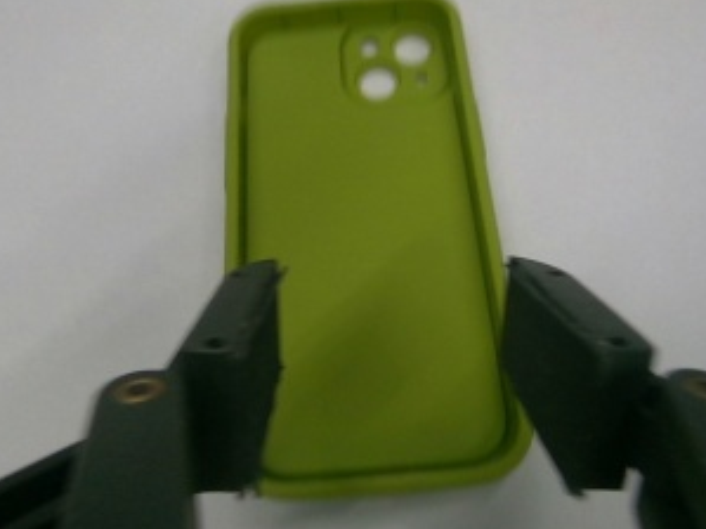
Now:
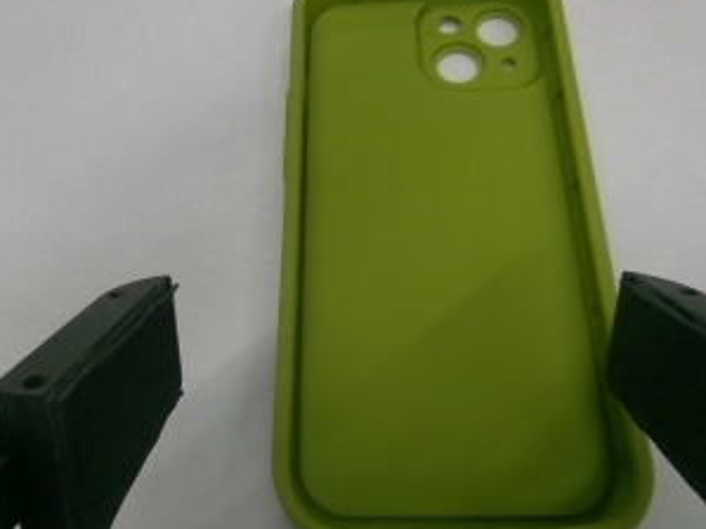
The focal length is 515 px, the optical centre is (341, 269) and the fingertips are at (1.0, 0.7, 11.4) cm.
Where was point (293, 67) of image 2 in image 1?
[231, 92]
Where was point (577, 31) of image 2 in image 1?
[478, 45]
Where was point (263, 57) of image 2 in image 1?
[205, 84]
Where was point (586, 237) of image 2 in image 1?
[482, 229]
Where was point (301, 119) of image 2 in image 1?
[239, 138]
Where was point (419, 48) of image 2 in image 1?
[343, 69]
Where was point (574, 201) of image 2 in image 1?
[474, 198]
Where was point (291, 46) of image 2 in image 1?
[228, 73]
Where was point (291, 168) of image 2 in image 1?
[232, 182]
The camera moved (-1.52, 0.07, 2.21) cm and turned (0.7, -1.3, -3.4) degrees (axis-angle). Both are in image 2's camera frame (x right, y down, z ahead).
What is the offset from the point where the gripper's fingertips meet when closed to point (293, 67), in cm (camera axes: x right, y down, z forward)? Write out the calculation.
Match in image 1: (231, 92)
Lens distortion: small
Without the rotation = (231, 92) rotated by (-0.7, 1.3, 3.4) degrees = (254, 94)
Parallax in x = 254 − 293 = -39 px
Pixels from centre = 254 − 341 = -87 px
Depth = (focal length × move right − pixels from centre × move ahead) ÷ parallax = (515 × (-1.52) − (-87) × 2.21) ÷ (-39) = (-782.8 − (-192.27)) ÷ (-39) = -590.53 ÷ (-39) = 15.1 cm
Right of the camera = (x − centre x) × depth ÷ focal length = (293 − 341) × 15.1 ÷ 515 = -1.4 cm
Down from the camera = (y − centre y) × depth ÷ focal length = (67 − 269) × 15.1 ÷ 515 = -5.9 cm
From the fingertips = (right, down, depth) − fingertips = (-1.4, -5.9, 15.1) − (1.0, 0.7, 11.4) = (-2.4, -6.6, 3.7) cm
Would the fingertips close on that exact spot? no
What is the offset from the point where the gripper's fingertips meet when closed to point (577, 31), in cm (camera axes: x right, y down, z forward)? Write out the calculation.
Match in image 1: (478, 45)
Lens distortion: small
Without the rotation = (478, 45) rotated by (-0.7, 1.3, 3.4) degrees = (503, 60)
Parallax in x = 503 − 577 = -74 px
Pixels from centre = 503 − 341 = 162 px
Depth = (focal length × move right − pixels from centre × move ahead) ÷ parallax = (515 × (-1.52) − 162 × 2.21) ÷ (-74) = (-782.8 − 358.02) ÷ (-74) = -1140.82 ÷ (-74) = 15.4 cm
Right of the camera = (x − centre x) × depth ÷ focal length = (577 − 341) × 15.4 ÷ 515 = 7.1 cm
Down from the camera = (y − centre y) × depth ÷ focal length = (31 − 269) × 15.4 ÷ 515 = -7.1 cm
From the fingertips = (right, down, depth) − fingertips = (7.1, -7.1, 15.4) − (1.0, 0.7, 11.4) = (6.1, -7.8, 4.0) cm
Would the fingertips close on that exact spot? no
